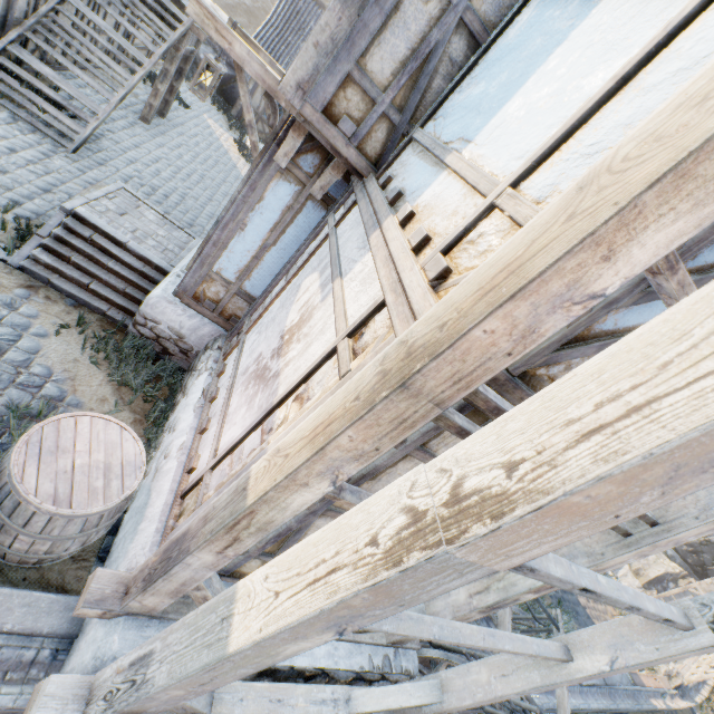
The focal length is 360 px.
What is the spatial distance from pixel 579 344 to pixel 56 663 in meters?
4.52

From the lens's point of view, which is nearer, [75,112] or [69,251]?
[69,251]

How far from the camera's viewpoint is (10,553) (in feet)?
9.30

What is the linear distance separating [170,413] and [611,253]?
16.7 ft

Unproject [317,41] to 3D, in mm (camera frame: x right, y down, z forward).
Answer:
(-345, -2747, 3111)

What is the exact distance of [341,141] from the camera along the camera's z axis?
137 inches

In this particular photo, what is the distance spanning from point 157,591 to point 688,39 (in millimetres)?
3987

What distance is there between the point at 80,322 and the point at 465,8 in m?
5.59

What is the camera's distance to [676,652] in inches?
91.8

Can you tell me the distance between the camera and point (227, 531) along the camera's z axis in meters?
1.97

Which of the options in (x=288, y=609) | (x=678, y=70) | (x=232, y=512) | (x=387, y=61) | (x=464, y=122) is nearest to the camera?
(x=288, y=609)

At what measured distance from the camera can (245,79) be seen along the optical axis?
4312 millimetres

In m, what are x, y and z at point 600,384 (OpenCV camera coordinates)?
(0.56, 0.06, 0.82)

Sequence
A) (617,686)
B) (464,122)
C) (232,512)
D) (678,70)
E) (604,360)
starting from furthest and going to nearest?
(617,686)
(464,122)
(232,512)
(678,70)
(604,360)

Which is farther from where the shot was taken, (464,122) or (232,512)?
(464,122)

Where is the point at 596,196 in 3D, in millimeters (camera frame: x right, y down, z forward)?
(725, -485, 1082)

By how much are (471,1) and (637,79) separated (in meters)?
2.34

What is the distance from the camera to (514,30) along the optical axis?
2.72 m

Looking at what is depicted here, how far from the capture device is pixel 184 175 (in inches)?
391

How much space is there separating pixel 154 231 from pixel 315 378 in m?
5.44

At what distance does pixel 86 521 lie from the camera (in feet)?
9.23

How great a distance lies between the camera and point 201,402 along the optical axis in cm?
430

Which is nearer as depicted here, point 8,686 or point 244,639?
point 244,639
